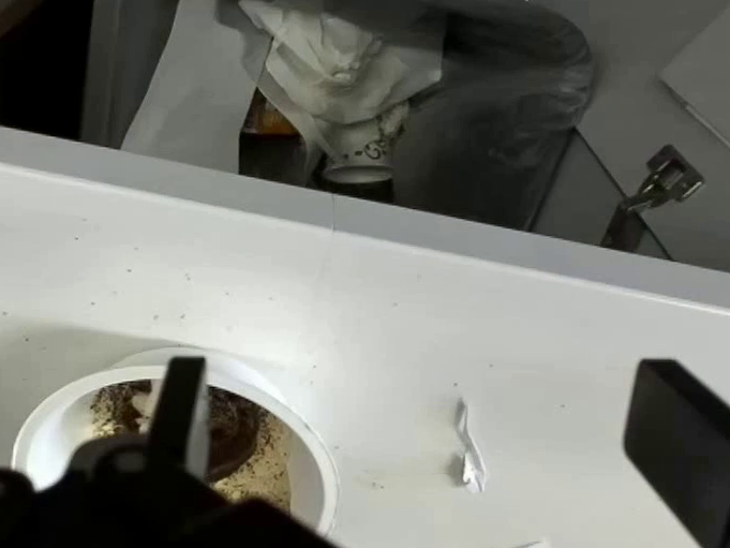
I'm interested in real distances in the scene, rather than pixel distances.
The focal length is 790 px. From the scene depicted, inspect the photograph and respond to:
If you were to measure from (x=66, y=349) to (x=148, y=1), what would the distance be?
14.31 inches

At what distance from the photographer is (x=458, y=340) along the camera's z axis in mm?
391

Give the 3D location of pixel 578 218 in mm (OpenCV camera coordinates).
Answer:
(162, -42, 636)

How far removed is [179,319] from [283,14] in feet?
1.455

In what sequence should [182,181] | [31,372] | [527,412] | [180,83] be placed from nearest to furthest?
[182,181] → [31,372] → [527,412] → [180,83]

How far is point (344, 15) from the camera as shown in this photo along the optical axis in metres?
0.746

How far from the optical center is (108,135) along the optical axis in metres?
0.659

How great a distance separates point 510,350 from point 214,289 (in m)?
0.148

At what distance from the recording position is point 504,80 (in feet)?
2.344

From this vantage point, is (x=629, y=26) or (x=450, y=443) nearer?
(x=450, y=443)

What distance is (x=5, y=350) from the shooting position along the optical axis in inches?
14.89

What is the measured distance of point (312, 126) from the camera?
82.2 cm

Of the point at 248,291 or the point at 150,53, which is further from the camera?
the point at 150,53

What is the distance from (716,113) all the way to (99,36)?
17.57 inches

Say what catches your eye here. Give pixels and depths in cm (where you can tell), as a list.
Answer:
- bin (487,138): 70.3 cm
- white bowl (58,429)

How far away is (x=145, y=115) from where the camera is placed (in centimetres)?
70.4

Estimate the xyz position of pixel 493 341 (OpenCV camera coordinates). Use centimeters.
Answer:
(6.1, 3.3, 39.2)

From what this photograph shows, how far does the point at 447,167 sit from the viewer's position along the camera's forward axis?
2.392ft
